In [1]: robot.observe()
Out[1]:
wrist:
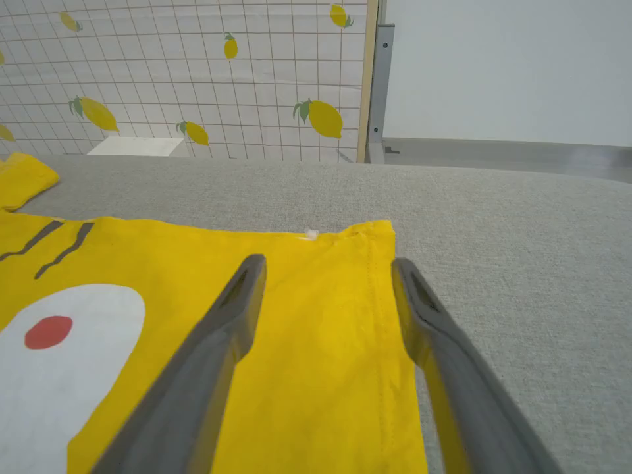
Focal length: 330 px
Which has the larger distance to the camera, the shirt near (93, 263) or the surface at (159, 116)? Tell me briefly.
Looks like the surface at (159, 116).

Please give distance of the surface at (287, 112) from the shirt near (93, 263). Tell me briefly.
roughly 0.665 m

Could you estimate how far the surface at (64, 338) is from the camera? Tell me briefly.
Somewhere near 0.168 m.

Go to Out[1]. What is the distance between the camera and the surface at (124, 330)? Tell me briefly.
I'd estimate 0.172 m.

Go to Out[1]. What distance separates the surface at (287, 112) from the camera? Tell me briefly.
That's 0.786 m.

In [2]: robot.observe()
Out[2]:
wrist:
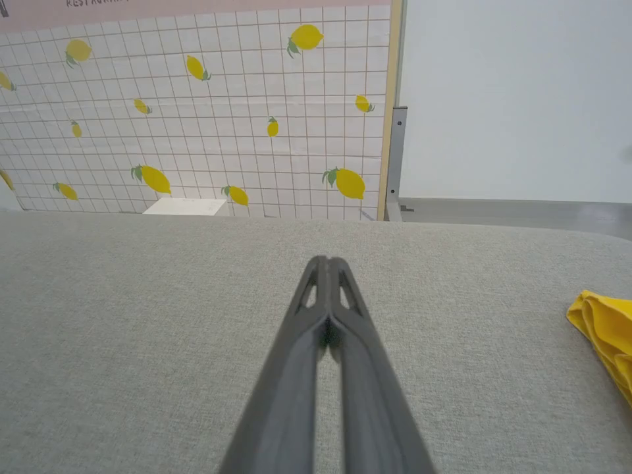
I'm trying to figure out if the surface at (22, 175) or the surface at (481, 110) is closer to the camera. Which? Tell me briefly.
Closer: the surface at (481, 110)

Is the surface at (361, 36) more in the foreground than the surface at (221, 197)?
Yep.

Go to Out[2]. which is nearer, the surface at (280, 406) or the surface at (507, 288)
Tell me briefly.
The surface at (280, 406) sits closer.

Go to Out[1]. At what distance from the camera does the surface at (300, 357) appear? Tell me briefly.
Around 0.158 m.

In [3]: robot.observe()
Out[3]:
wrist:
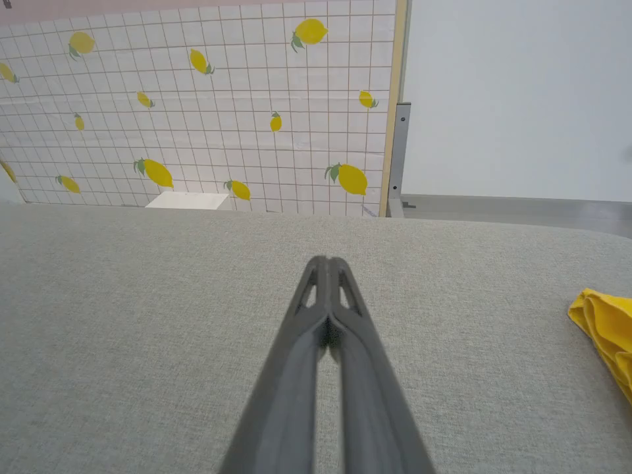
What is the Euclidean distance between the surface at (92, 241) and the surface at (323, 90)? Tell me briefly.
That's roughly 0.623 m.

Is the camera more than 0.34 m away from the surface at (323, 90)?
Yep.

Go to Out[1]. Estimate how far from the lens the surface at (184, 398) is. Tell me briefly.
0.063 m from the camera.

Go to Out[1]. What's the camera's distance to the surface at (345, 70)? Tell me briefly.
The surface at (345, 70) sits about 0.708 m away.

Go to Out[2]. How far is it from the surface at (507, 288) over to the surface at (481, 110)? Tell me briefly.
0.806 m or so.

